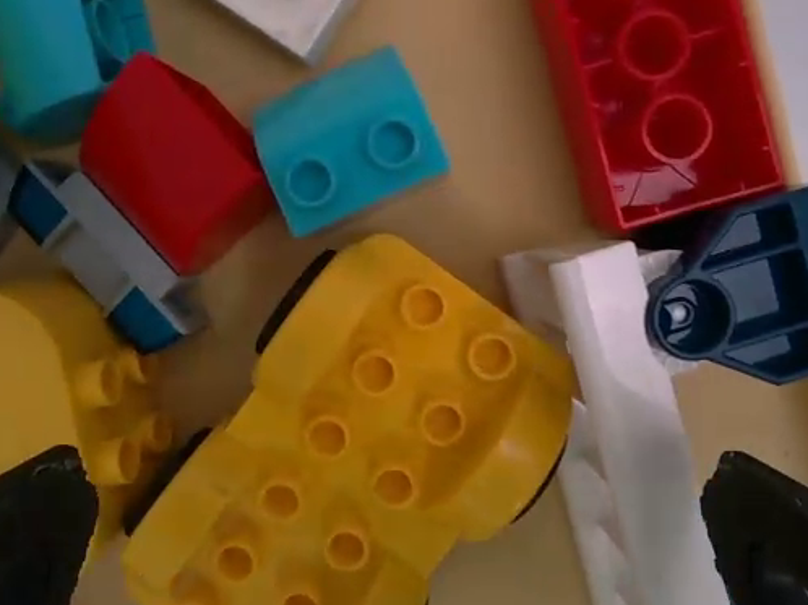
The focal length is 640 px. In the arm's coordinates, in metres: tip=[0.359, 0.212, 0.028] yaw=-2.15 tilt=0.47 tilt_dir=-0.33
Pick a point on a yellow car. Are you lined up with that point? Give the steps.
Yellow car: pixel (365, 429)
Spot straight below the gripper: (415, 429)
Gap right in the image ≈ -0.009 m
Gap up in the image ≈ 0.000 m
Image right, in the arm's axes = (cos(yaw), sin(yaw)) = (cos(-2.15), sin(-2.15)) = (-0.547, -0.837)
Image up, in the arm's axes = (-sin(yaw), cos(yaw)) = (0.837, -0.547)
Move = gap right · image right + gap up · image up = -0.009 · (-0.547, -0.837) + 0.000 · (0.837, -0.547) = (0.005, 0.008) m
Target = tip + move = (0.359, 0.212) + (0.005, 0.008) = (0.364, 0.220) m
Length of the move = √(0.005² + 0.008²) = 0.009 m
Lined up (within 0.02 m)? 0.009 < 0.02, so yes
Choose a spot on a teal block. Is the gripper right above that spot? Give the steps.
Teal block: pixel (351, 141)
Spot straight below the gripper: (415, 429)
Gap right in the image ≈ -0.010 m
Gap up in the image ≈ 0.056 m
Image right, in the arm's axes = (cos(yaw), sin(yaw)) = (cos(-2.15), sin(-2.15)) = (-0.547, -0.837)
Image up, in the arm's axes = (-sin(yaw), cos(yaw)) = (0.837, -0.547)
Move = gap right · image right + gap up · image up = -0.010 · (-0.547, -0.837) + 0.056 · (0.837, -0.547) = (0.052, -0.022) m
Target = tip + move = (0.359, 0.212) + (0.052, -0.022) = (0.411, 0.190) m
Length of the move = √(0.052² + (-0.022)²) = 0.056 m
Lined up (within 0.02 m)? 0.056 ≥ 0.02, so no
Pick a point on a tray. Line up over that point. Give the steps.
Tray: pixel (485, 137)
Spot straight below the gripper: (415, 429)
Gap right in the image ≈ 0.015 m
Gap up in the image ≈ 0.061 m
Image right, in the arm's axes = (cos(yaw), sin(yaw)) = (cos(-2.15), sin(-2.15)) = (-0.547, -0.837)
Image up, in the arm's axes = (-sin(yaw), cos(yaw)) = (0.837, -0.547)
Move = gap right · image right + gap up · image up = 0.015 · (-0.547, -0.837) + 0.061 · (0.837, -0.547) = (0.043, -0.046) m
Target = tip + move = (0.359, 0.212) + (0.043, -0.046) = (0.402, 0.166) m
Length of the move = √(0.043² + (-0.046)²) = 0.063 m
Lined up to begin with (within 0.02 m)? 0.063 ≥ 0.02, so no
